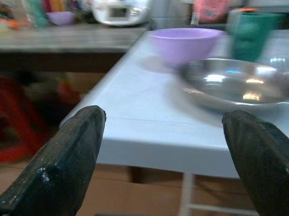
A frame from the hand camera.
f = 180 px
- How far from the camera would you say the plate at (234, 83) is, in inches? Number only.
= 10.9
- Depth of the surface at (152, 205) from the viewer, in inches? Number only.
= 33.0
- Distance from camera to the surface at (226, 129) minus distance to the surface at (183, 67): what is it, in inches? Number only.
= -6.9
